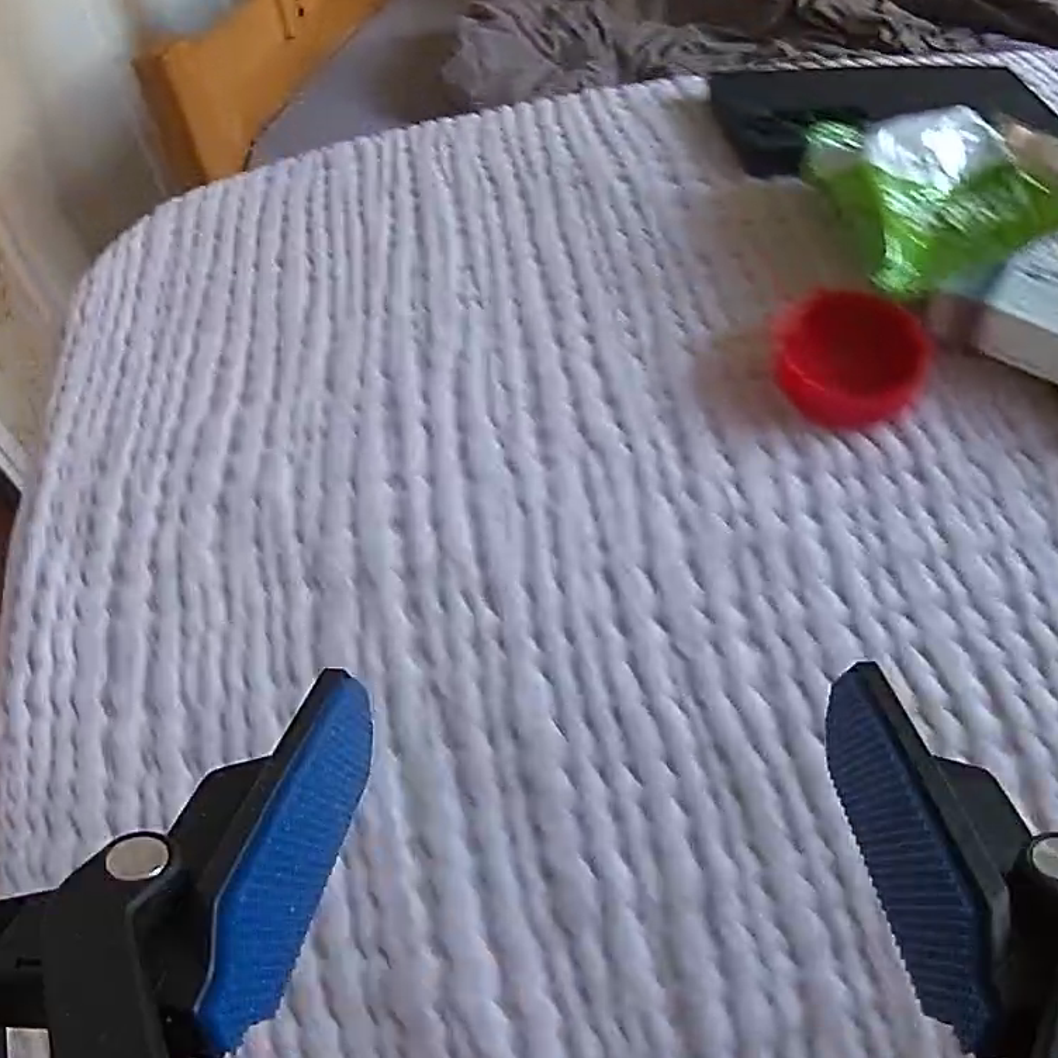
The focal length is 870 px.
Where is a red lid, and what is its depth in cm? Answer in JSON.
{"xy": [850, 356], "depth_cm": 24.5}
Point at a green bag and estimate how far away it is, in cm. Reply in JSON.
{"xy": [939, 192], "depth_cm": 25.5}
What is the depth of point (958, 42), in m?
1.088
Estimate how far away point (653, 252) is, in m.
0.289
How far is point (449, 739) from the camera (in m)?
0.192
